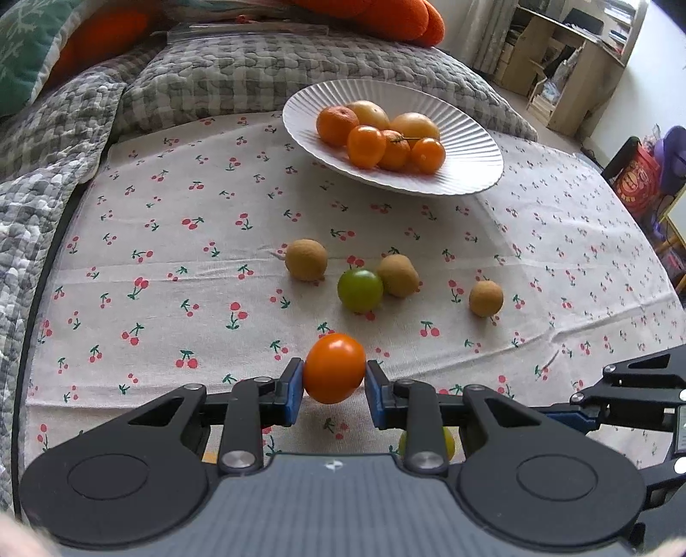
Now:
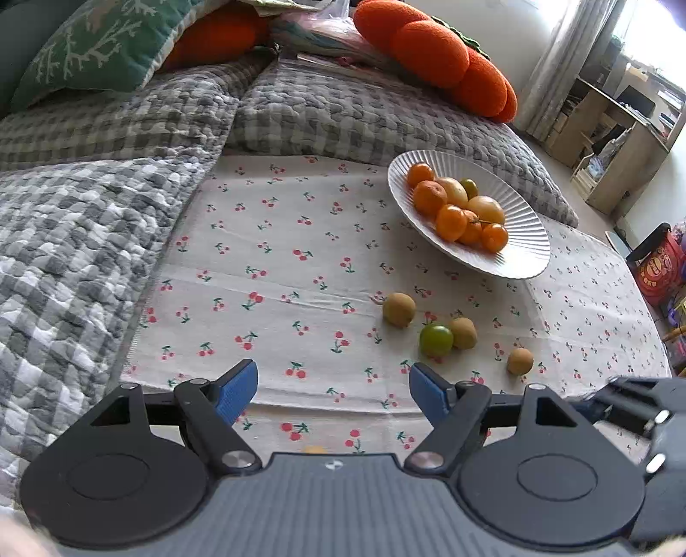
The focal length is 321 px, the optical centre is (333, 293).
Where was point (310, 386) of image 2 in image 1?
[203, 377]
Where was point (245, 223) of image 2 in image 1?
[133, 206]
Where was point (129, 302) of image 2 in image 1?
[20, 320]
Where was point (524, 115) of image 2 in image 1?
[467, 50]
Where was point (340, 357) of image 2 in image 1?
[237, 334]
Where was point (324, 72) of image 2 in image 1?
[219, 33]
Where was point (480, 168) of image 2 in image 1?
[405, 88]
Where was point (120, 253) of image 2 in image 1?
[8, 271]
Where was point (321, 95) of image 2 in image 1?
[210, 54]
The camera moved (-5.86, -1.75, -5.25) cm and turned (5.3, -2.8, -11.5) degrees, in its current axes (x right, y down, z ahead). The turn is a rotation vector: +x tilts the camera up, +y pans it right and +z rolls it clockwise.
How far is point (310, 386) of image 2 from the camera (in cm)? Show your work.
In image 1: (203, 377)
Lens distortion: too large to triangulate
Depth by eye ≈ 21.8 cm
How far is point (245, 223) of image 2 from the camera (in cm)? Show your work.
In image 1: (133, 206)
Lens distortion: too large to triangulate
Depth by eye ≈ 29.7 cm
